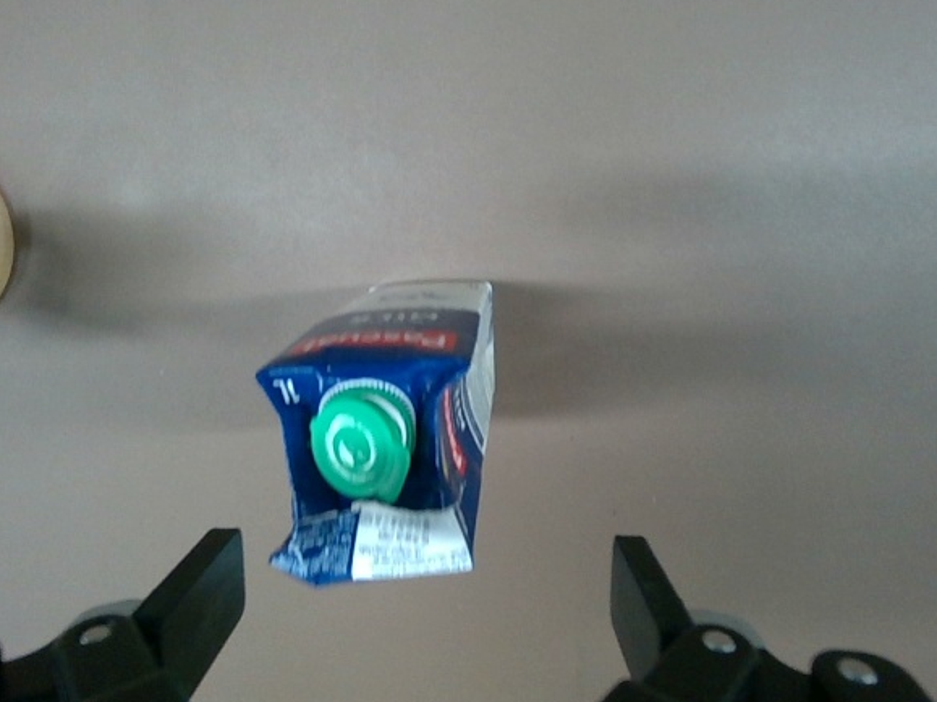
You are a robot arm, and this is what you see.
1. Tell me which way, left or right, the TCP should go for the milk.
left
2. find the forward offset of the milk from the fingertips along the tool axis
(Unit: metres) Just the number.
0.024
